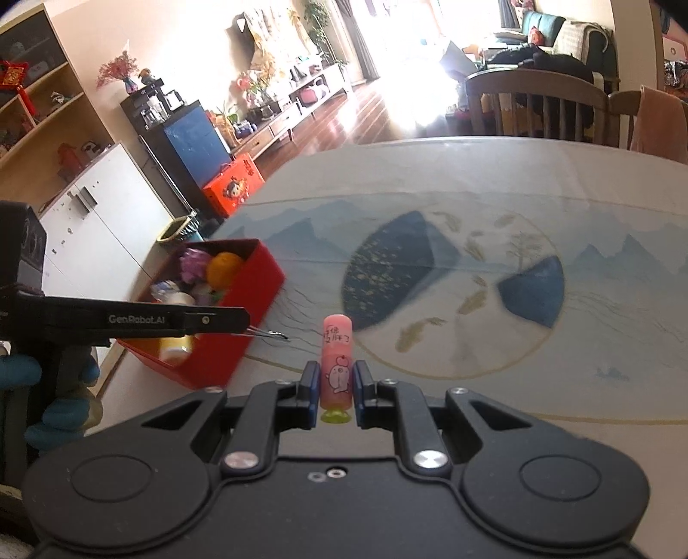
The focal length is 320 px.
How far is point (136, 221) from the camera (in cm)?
166.9
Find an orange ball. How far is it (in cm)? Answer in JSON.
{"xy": [223, 268], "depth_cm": 36.4}
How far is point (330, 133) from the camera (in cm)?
276.6
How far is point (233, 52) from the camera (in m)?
2.383
